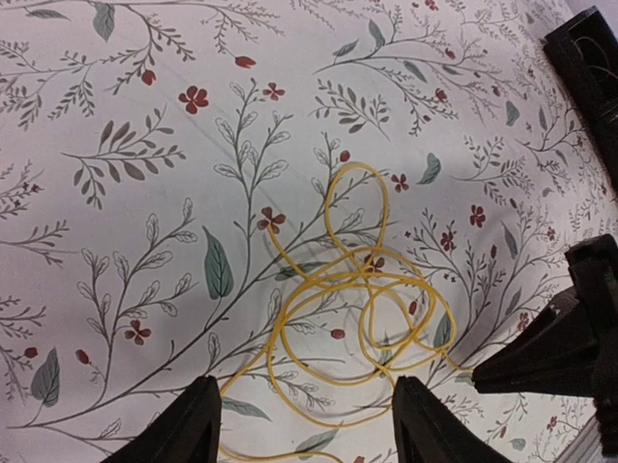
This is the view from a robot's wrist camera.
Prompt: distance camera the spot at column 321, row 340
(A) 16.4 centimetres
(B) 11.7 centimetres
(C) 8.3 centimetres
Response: (A)

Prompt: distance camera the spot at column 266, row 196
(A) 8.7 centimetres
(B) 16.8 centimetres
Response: (B)

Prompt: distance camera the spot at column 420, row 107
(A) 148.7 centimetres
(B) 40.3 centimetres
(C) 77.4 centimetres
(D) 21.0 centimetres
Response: (D)

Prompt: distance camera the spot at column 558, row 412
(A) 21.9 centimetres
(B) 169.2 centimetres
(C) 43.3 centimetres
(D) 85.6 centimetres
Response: (A)

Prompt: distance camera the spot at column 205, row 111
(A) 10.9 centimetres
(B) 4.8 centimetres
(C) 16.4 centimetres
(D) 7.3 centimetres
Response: (C)

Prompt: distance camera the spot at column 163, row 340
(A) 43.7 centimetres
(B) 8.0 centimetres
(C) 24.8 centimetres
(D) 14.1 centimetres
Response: (D)

